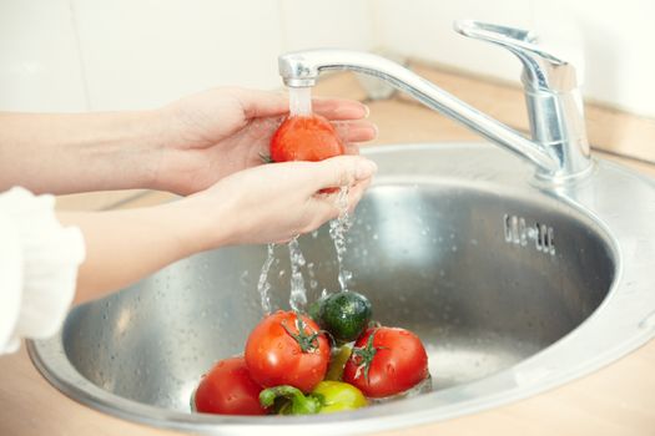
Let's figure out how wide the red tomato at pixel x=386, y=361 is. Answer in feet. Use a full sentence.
Width-wise, the red tomato at pixel x=386, y=361 comes in at 0.2 ft.

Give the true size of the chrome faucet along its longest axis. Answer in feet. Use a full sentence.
Measured end to end, the chrome faucet is approximately 0.8 ft.

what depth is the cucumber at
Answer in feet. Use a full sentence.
The z-distance from the camera to the cucumber is 5.0 ft.

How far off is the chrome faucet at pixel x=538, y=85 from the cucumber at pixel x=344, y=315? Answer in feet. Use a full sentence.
As the crow flies, the cucumber at pixel x=344, y=315 to the chrome faucet at pixel x=538, y=85 is 0.8 ft.

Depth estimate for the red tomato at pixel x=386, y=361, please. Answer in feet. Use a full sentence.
From the viewpoint of this photo, the red tomato at pixel x=386, y=361 is 4.9 ft away.

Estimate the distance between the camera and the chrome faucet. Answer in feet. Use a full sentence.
The chrome faucet appears at a camera distance of 5.2 ft.

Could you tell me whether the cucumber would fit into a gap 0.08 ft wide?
No

